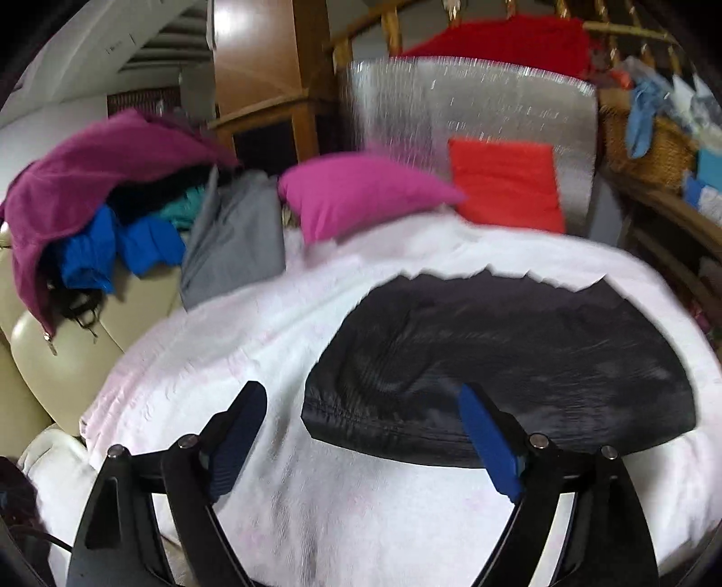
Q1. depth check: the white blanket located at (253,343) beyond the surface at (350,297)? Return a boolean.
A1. false

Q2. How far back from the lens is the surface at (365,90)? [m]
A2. 0.800 metres

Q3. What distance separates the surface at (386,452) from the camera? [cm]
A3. 22.6 centimetres

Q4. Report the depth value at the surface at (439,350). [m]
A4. 0.270 metres

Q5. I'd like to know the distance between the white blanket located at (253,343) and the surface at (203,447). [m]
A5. 0.361 metres

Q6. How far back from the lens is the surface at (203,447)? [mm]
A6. 65 millimetres

